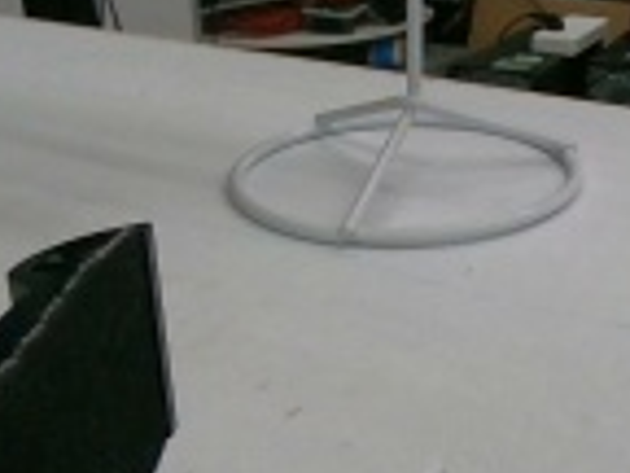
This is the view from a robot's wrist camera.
Question: Pixel (619, 98) nearer to the lens than pixel (347, 15)? Return a boolean.
Answer: True

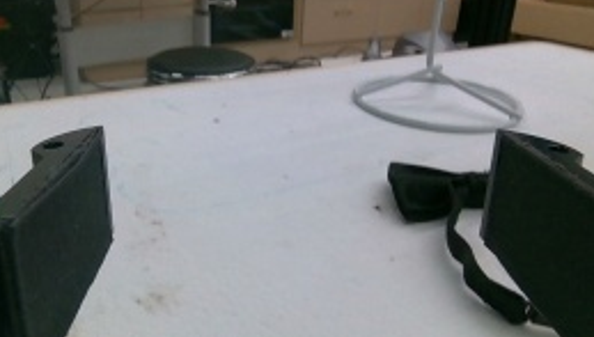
Question: Pixel (225, 207) nearer to the lens than pixel (214, 83)? Return a boolean.
Answer: True

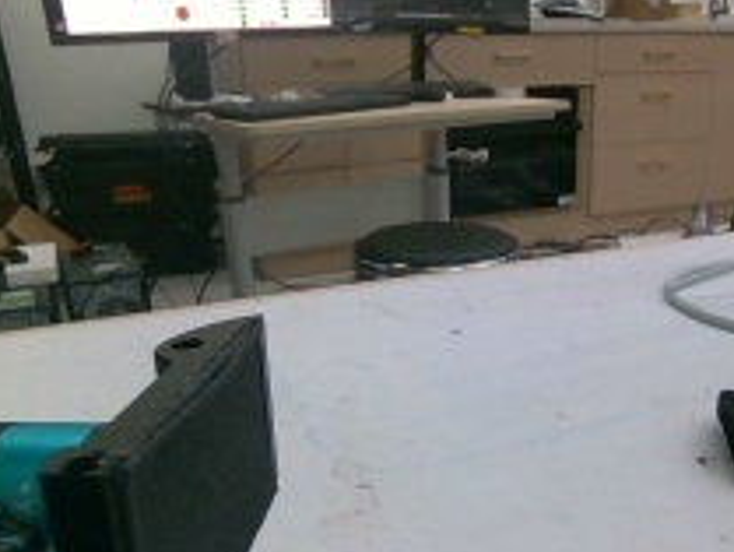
Question: Pixel (489, 261) nearer to the lens than pixel (521, 170)? Return a boolean.
Answer: True

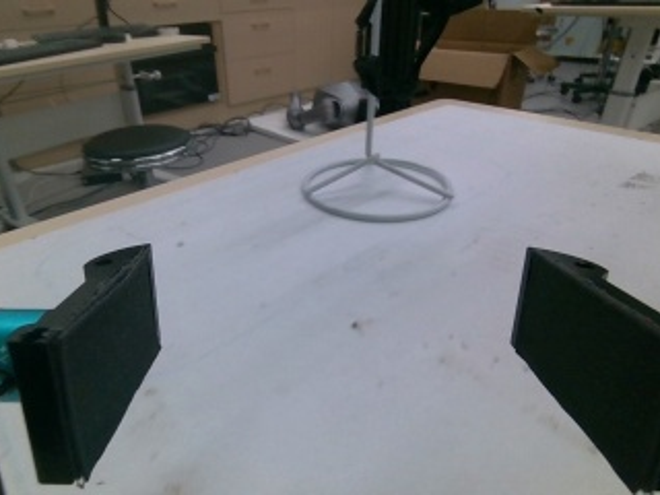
Question: Pixel (359, 343) nearer to the lens than pixel (116, 87)? Return a boolean.
Answer: True

